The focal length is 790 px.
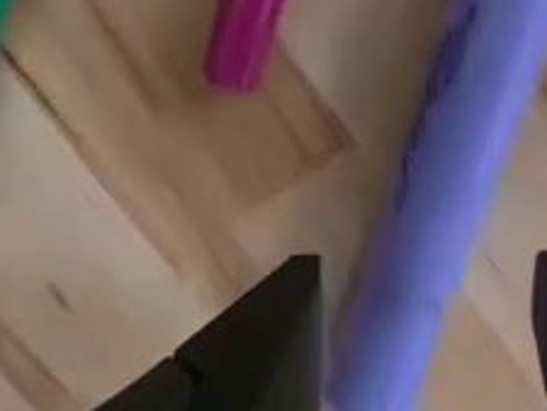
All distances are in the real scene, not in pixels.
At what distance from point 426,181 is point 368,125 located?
0.02 meters

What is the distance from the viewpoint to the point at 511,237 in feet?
0.47

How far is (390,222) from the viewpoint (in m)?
0.13

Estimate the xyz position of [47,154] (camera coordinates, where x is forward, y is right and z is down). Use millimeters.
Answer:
(151, -41, -10)

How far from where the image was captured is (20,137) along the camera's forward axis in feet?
0.49

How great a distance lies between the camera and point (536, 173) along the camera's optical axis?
137 mm

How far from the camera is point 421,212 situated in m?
0.13

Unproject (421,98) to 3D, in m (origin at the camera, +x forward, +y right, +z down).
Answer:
(0.127, 0.024, -0.018)

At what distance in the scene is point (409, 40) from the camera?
133 millimetres

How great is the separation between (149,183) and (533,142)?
0.07 metres

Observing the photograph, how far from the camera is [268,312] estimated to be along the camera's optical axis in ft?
0.29

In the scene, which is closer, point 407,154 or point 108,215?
point 407,154

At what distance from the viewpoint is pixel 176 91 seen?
14.3 cm

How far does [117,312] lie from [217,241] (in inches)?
1.01

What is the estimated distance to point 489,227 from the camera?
5.59 inches

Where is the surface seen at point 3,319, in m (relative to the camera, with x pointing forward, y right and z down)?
(0.165, -0.053, 0.022)

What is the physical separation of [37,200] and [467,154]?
8.2cm

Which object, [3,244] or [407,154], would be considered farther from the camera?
[3,244]

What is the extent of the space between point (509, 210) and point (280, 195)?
42 mm

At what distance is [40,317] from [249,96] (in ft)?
0.21

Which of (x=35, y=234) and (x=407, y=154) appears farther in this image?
(x=35, y=234)
